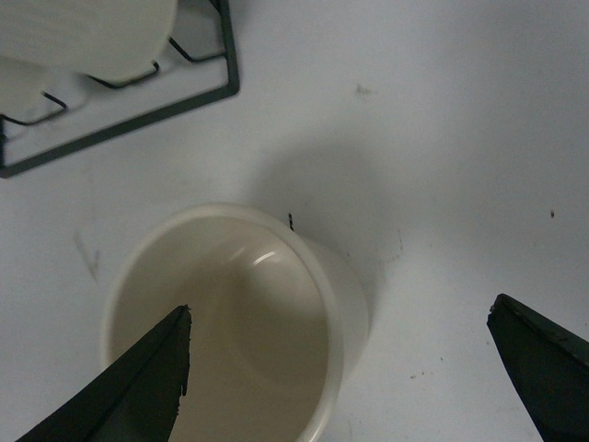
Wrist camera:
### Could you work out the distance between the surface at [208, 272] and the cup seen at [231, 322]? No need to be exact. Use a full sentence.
The surface at [208, 272] and the cup seen at [231, 322] sit about 4 centimetres from each other.

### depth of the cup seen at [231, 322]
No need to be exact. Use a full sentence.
From where the picture was taken, the cup seen at [231, 322] is about 22 centimetres away.

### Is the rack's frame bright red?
No, it's dark, black or grey.

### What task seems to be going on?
Probably picking up a cup, perhaps to put in a rack.

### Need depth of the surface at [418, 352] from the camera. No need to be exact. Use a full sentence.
Seen from the camera, the surface at [418, 352] lies at a depth of 19 centimetres.

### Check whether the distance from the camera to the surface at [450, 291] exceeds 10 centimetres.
yes

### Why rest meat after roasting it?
Resting helps the meat keep more of its juices when it's cut.

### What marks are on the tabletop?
The pale surface has small dark specks and faint scuffs.

